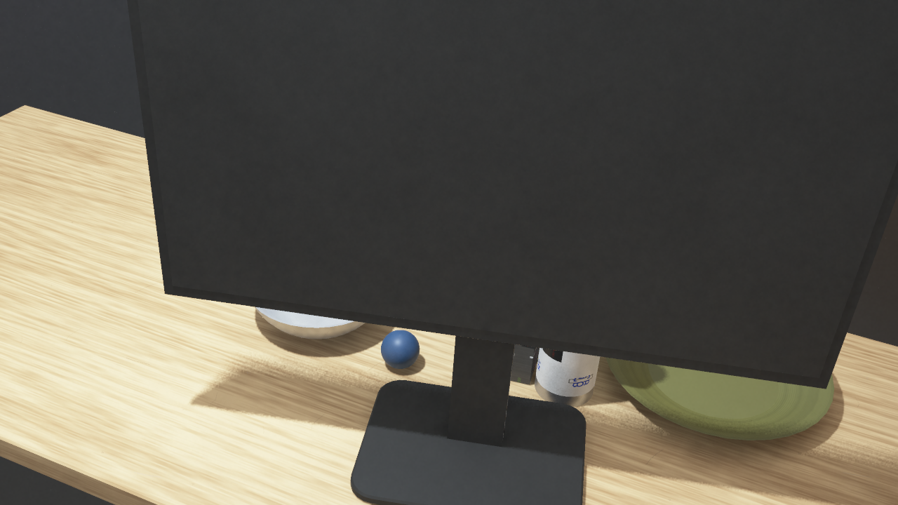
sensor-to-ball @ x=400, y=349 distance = 102.4 cm
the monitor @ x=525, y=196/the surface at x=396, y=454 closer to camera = The monitor @ x=525, y=196
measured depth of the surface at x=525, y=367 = 102.9 cm
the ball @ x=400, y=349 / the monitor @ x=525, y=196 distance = 31.1 cm
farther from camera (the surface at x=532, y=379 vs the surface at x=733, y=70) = The surface at x=532, y=379
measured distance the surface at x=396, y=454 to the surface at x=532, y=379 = 19.6 cm
